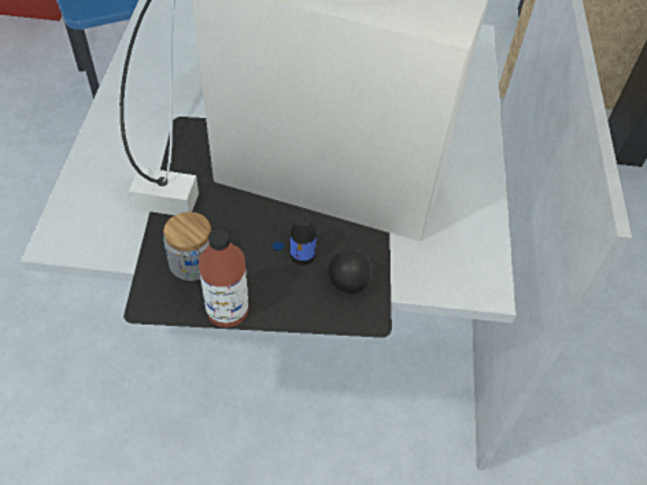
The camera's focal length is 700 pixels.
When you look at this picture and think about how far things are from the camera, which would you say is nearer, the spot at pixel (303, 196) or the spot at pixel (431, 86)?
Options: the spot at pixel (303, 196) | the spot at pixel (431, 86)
the spot at pixel (431, 86)
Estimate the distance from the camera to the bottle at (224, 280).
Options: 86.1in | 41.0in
41.0in
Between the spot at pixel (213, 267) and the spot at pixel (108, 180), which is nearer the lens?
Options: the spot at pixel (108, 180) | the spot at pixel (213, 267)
the spot at pixel (213, 267)
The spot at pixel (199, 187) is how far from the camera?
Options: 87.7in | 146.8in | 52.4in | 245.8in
52.4in
